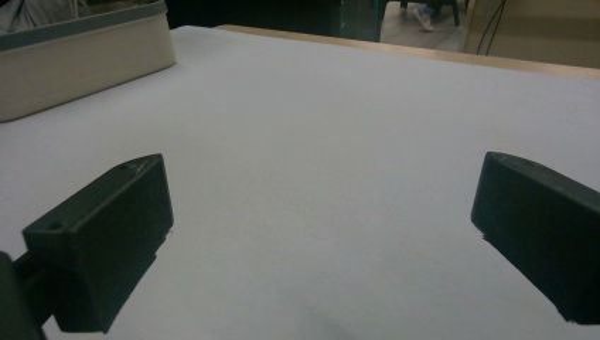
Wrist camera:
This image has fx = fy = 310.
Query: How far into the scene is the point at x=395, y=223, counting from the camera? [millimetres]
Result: 198 millimetres.
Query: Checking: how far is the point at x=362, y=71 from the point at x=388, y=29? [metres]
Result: Roughly 3.067 metres in a straight line.
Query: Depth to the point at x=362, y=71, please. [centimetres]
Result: Somewhere near 40.6 centimetres.
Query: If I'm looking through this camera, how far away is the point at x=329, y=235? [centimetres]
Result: About 19.4 centimetres.
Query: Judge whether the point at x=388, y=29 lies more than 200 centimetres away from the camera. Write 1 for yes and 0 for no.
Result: 1
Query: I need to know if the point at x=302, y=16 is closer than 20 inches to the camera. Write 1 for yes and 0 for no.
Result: 0
